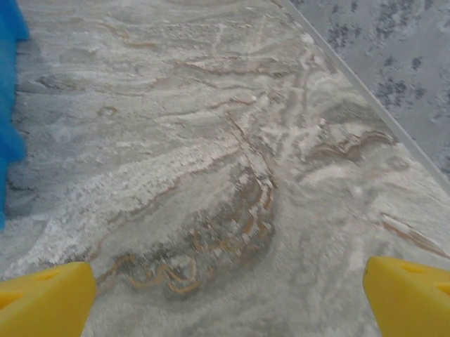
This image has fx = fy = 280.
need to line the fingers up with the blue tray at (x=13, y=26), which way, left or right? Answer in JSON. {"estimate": "left"}
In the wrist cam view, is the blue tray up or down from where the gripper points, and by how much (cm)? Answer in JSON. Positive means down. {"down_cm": -8.3}
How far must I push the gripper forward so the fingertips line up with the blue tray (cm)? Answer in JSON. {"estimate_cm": 19.6}
